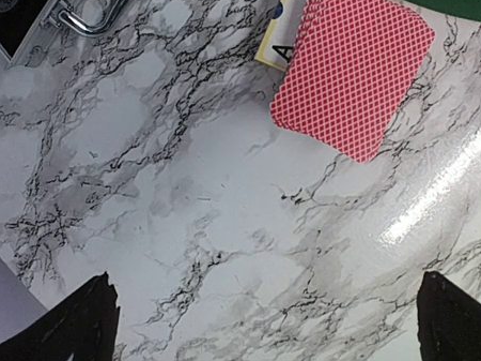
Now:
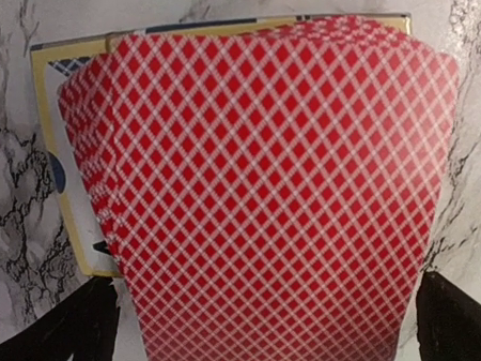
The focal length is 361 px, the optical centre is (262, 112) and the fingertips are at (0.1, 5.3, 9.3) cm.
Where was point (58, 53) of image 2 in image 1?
out of view
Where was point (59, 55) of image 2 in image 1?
out of view
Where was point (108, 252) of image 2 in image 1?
[278, 52]
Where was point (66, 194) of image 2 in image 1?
[277, 20]
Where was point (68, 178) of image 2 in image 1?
[283, 15]
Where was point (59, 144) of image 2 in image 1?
[287, 1]
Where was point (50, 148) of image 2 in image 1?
[282, 1]
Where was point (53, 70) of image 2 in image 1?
out of view
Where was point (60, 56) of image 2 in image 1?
out of view
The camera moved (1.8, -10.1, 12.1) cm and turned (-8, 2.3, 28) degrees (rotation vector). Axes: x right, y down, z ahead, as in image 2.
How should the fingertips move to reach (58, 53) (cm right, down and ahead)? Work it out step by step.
In image 1: out of view, so can't triangulate
Depth by eye: about 7.5 cm
Right of the camera: about -4.8 cm
Down from the camera: about -1.4 cm
Offset = (right, down, depth) - fingertips = (-4.8, -1.4, 7.5) - (0.1, 5.3, 9.3) = (-4.9, -6.7, -1.8) cm
Is that point where the fingertips would close? no
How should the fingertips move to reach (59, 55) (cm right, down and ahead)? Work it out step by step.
In image 1: out of view, so can't triangulate
Depth by eye: about 7.5 cm
Right of the camera: about -4.8 cm
Down from the camera: about -1.3 cm
Offset = (right, down, depth) - fingertips = (-4.8, -1.3, 7.5) - (0.1, 5.3, 9.3) = (-4.9, -6.6, -1.8) cm
Is that point where the fingertips would close? no
